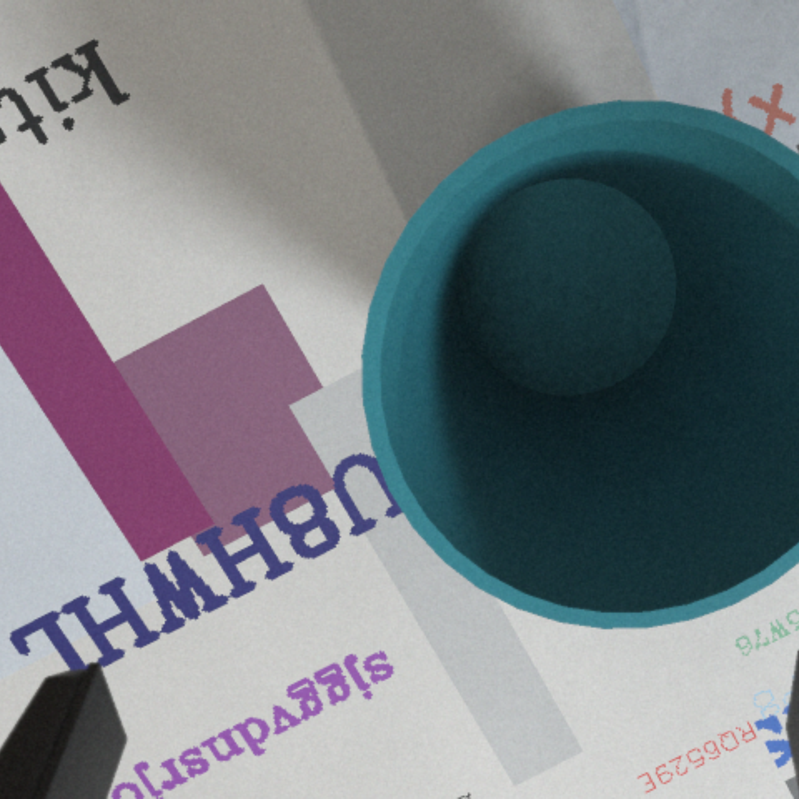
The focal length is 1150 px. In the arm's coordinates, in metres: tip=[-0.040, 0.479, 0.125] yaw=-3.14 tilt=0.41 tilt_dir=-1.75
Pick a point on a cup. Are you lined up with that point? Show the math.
Cup: pixel (628, 365)
Where the gripper would land: (454, 360)
Error right in the image ≈ 0.045 m
Error up in the image ≈ -0.010 m
Image right, in the arm's axes = (cos(yaw), sin(yaw)) = (cos(-3.14), sin(-3.14)) = (-1.000, -0.002)
Image up, in the arm's axes = (-sin(yaw), cos(yaw)) = (0.002, -1.000)
Move = error right · image right + error up · image up = 0.045 · (-1.000, -0.002) + (-0.010) · (0.002, -1.000) = (-0.045, 0.010) m
New position = tip + move = (-0.040, 0.479) + (-0.045, 0.010) = (-0.085, 0.489) m
Length of the move = √((-0.045)² + 0.010²) = 0.046 m
Lined up (within 0.02 m)? 0.046 ≥ 0.02, so no
